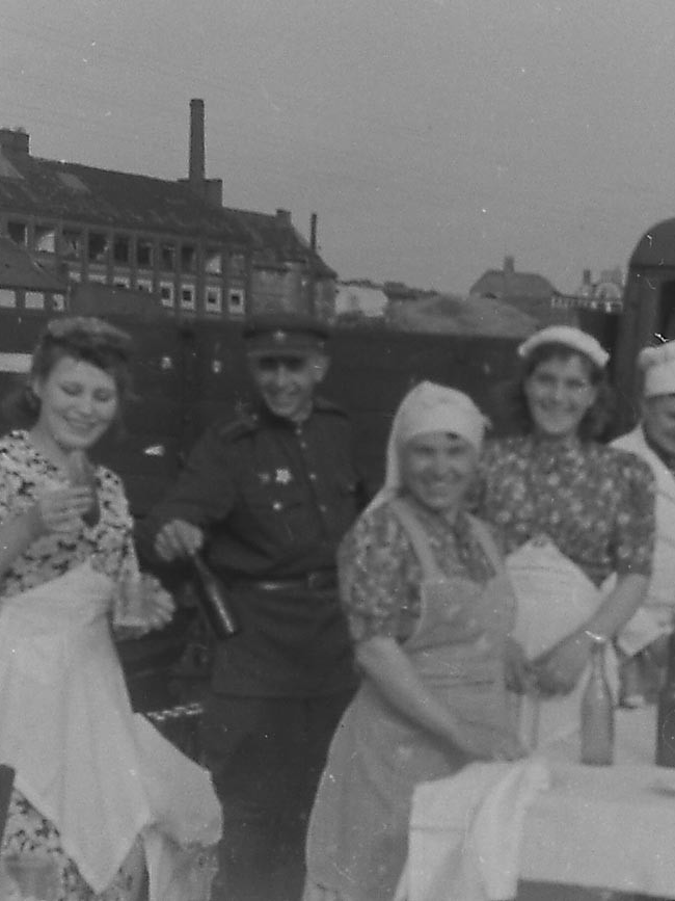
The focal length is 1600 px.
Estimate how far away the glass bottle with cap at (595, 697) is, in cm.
282.4
